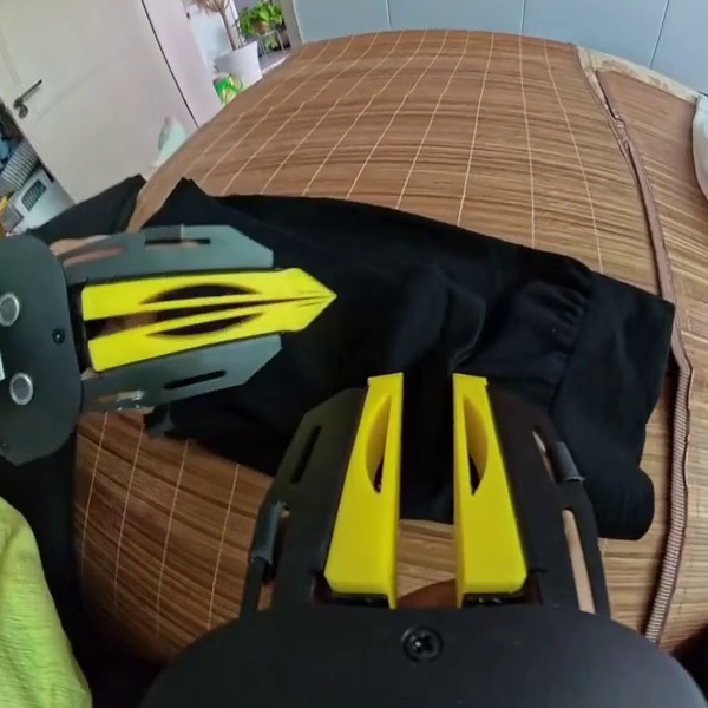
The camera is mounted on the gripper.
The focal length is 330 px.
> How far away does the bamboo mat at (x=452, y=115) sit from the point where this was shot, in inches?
19.0
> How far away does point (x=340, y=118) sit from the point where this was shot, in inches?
21.6
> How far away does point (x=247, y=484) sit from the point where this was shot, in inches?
10.8
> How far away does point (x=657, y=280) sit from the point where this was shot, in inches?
10.0
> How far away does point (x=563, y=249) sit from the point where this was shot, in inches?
11.7
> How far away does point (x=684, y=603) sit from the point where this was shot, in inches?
4.6
